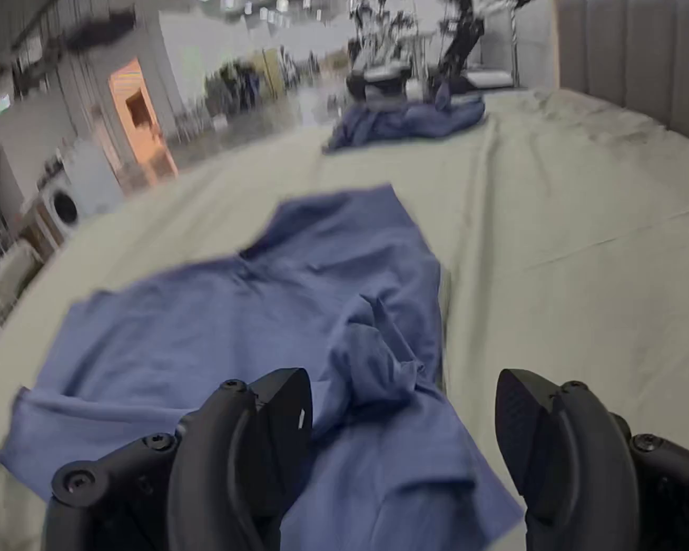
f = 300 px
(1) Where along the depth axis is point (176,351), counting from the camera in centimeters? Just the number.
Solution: 27.0
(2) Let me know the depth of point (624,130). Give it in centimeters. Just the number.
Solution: 35.9
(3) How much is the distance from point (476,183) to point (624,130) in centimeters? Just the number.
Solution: 41.2
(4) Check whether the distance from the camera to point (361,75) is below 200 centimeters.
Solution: no
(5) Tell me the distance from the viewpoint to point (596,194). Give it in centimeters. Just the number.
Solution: 26.2
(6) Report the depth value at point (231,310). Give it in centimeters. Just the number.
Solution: 28.8
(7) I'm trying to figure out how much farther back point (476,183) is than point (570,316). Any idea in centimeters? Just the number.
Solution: 16.7
